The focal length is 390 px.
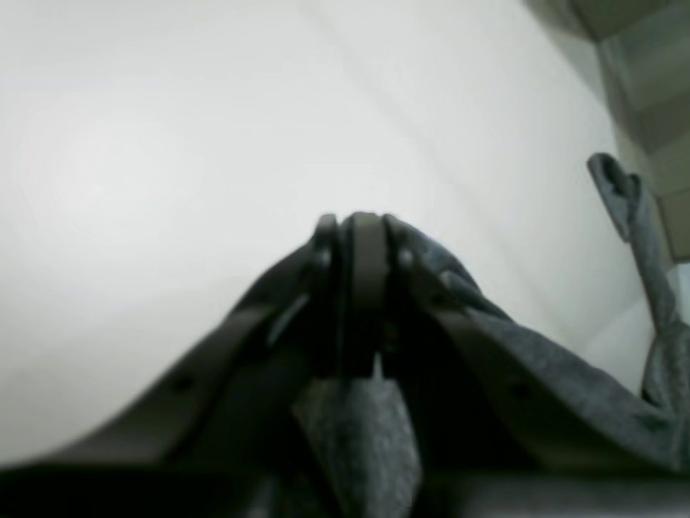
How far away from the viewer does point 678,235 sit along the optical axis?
1.803ft

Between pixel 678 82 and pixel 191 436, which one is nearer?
pixel 191 436

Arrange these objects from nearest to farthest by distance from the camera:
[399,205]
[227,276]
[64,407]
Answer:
[64,407]
[227,276]
[399,205]

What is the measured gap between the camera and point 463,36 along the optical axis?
0.961ft

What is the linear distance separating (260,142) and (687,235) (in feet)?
2.116

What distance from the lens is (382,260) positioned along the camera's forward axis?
100mm

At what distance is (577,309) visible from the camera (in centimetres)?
30.4

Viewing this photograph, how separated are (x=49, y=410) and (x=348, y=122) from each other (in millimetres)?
160

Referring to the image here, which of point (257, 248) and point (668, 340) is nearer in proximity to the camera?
point (257, 248)

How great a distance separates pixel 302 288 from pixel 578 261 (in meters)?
0.317

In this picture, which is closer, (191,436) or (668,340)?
(191,436)

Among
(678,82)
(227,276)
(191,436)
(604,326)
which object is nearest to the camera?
(191,436)

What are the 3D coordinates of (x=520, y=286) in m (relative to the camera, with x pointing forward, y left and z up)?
(0.257, -0.116, -0.018)

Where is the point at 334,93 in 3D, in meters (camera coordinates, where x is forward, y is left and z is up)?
(0.191, 0.005, 0.081)

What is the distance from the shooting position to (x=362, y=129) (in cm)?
19.7

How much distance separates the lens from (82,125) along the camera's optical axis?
119 millimetres

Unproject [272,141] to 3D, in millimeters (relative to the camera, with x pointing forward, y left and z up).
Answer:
(162, 30, 48)

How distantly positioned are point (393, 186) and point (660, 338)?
388 mm

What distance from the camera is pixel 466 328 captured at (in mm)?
77

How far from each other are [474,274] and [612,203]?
0.293m

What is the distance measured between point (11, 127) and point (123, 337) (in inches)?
2.58

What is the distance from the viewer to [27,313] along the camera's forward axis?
0.100 m

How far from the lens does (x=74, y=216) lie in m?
0.112
